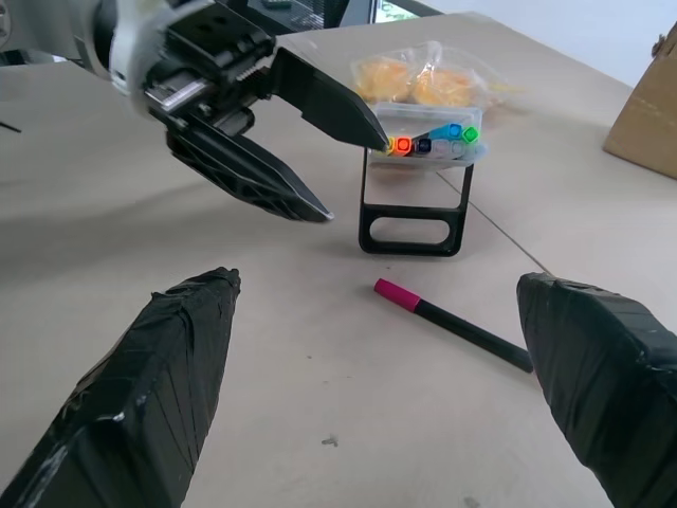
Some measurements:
**Question:** How much distance separates the camera from the pen holder, in inches? Digits only.
**Answer:** 15

**Question:** Estimate the distance from the camera to the point at (401, 473). Answer in inches. Digits only.
**Answer:** 8

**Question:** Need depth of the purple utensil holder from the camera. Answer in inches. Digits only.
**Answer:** No purple utensil holder in this image.

